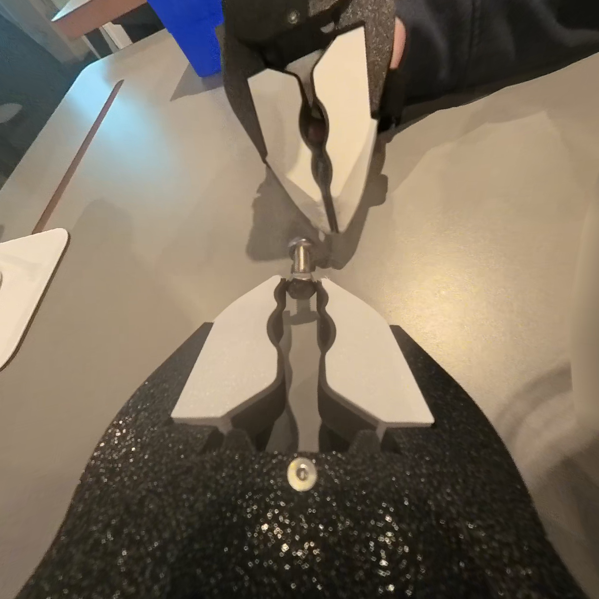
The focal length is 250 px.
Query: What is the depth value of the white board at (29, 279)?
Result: roughly 26.8 cm
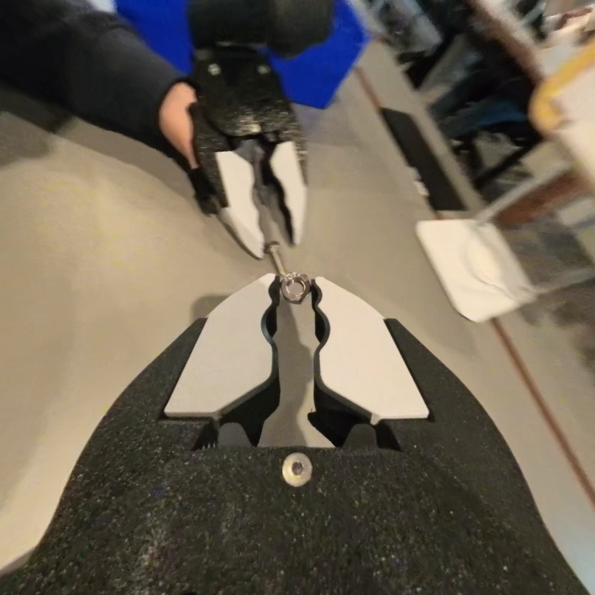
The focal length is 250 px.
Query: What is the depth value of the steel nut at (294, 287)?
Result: roughly 14.6 cm
